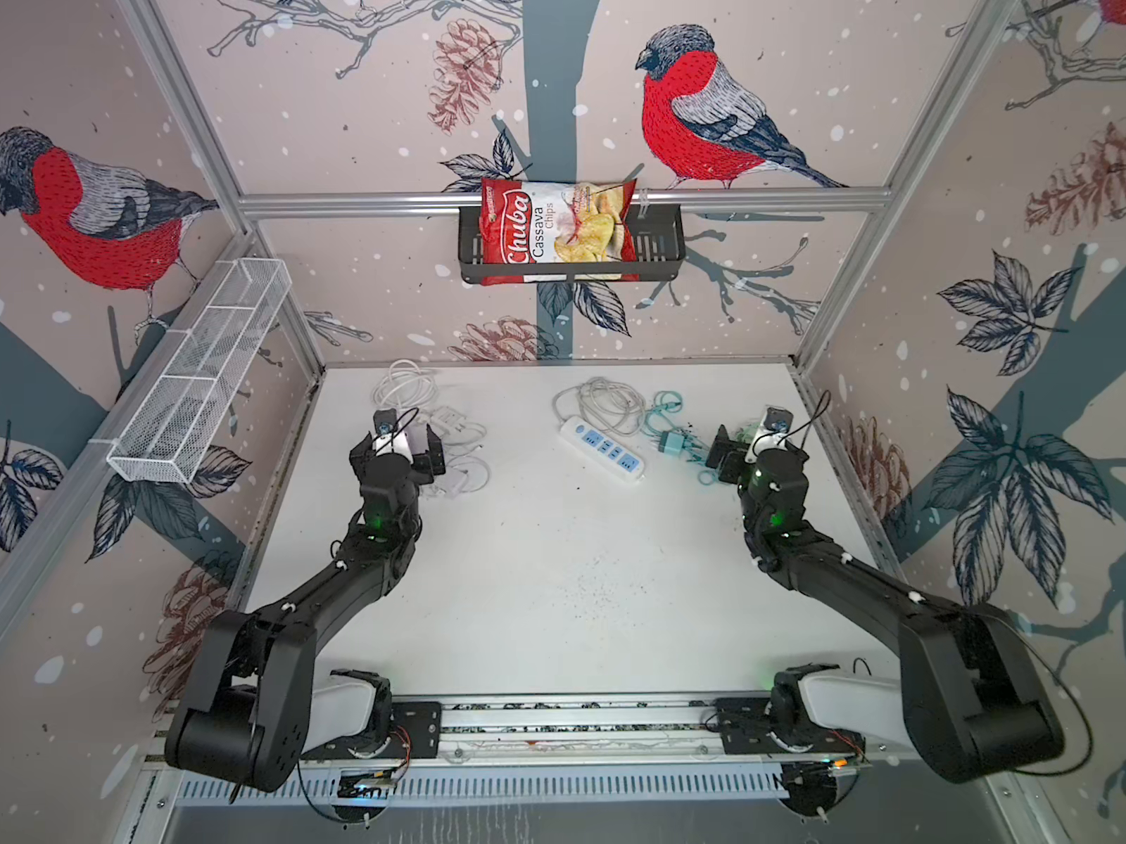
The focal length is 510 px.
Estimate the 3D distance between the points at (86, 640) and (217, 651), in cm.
37.2
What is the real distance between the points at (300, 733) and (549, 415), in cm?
78.5
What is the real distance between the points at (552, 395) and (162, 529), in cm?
75.7
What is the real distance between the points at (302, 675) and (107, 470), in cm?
41.5
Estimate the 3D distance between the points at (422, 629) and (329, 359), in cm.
73.0
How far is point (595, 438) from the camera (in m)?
1.064
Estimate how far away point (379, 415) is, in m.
0.739
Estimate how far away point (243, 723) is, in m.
0.415
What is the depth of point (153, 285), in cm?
78.0
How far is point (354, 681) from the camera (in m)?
0.630
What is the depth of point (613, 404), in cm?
113.7
